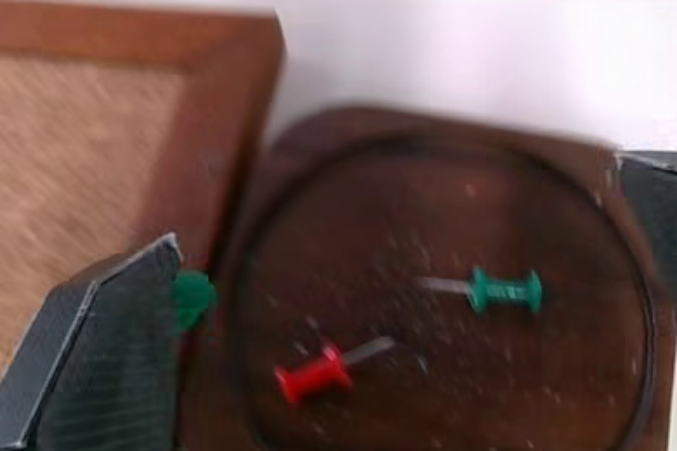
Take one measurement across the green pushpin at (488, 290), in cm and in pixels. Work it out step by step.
Actual size ~ 2.2 cm
Endpoints: (433, 290), (540, 290)
Size in the image = 540 - 433 = 107 px
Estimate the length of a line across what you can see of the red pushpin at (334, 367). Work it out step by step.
Actual size ~ 2.4 cm
Endpoints: (284, 391), (392, 340)
Size in the image = sqrt((392 - 284)**2 + (391 - 340)**2) = 119 px
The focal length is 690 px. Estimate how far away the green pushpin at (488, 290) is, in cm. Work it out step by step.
Depth = focal length * actual size / size in the image = 690 * 2.2 / 107 = 14.2 cm
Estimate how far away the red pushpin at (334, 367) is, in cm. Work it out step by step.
Depth = focal length * actual size / size in the image = 690 * 2.4 / 119 = 13.9 cm
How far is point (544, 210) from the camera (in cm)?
14.9
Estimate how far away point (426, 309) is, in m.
0.14
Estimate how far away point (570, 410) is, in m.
0.13
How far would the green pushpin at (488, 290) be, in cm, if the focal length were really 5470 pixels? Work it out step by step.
Depth = focal length * actual size / size in the image = 5470 * 2.2 / 107 = 112.5 cm
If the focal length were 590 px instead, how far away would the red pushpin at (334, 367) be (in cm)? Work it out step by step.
Depth = focal length * actual size / size in the image = 590 * 2.4 / 119 = 11.9 cm
